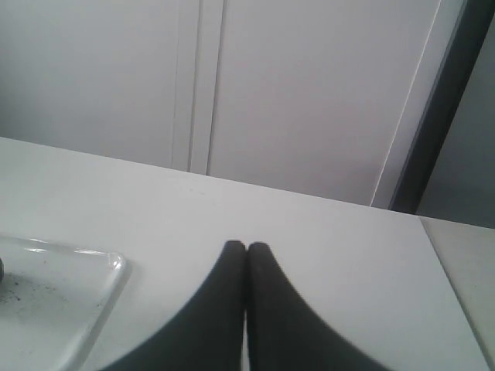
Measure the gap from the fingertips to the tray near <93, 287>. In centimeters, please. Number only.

44

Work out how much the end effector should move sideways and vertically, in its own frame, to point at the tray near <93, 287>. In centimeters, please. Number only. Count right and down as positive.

[-19, 24]

